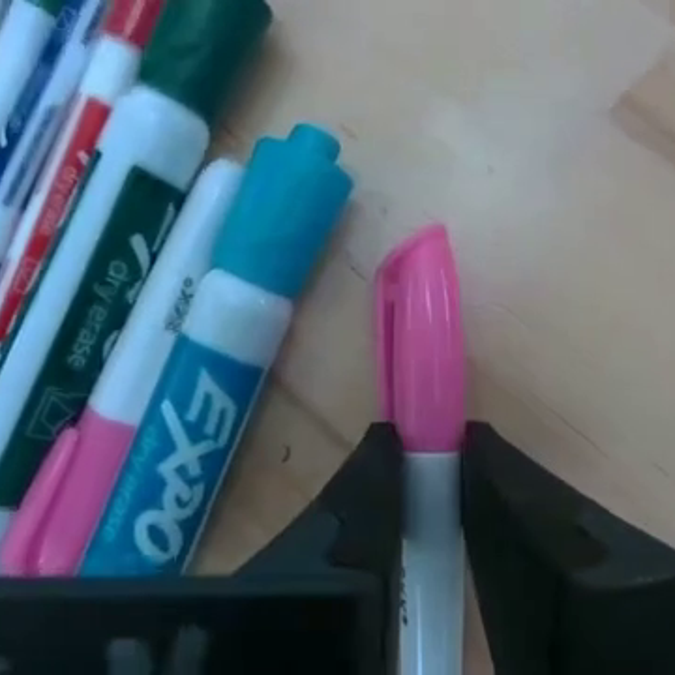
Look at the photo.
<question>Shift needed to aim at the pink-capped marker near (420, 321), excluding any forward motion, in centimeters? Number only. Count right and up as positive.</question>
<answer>[-0.2, 2.3]</answer>
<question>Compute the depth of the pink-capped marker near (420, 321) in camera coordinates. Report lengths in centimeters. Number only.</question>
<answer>10.2</answer>
